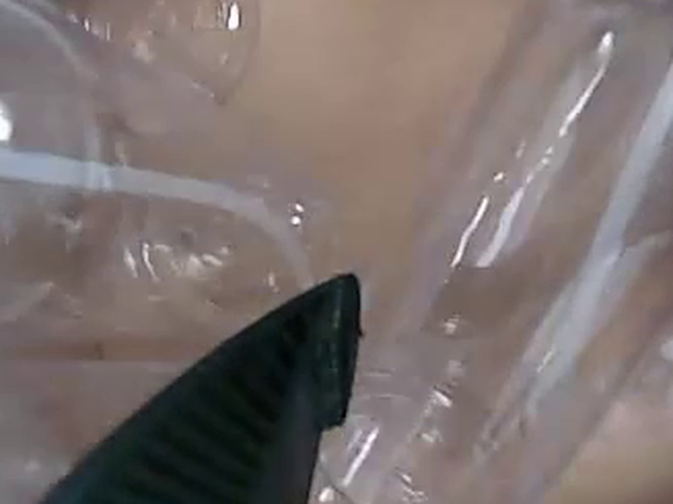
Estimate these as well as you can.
The distance between the lens and the spot at (492, 60) is 19.3 cm.
The distance between the lens and the spot at (262, 266) is 20.1 cm.
The distance between the lens and the spot at (254, 145) is 20.7 cm.
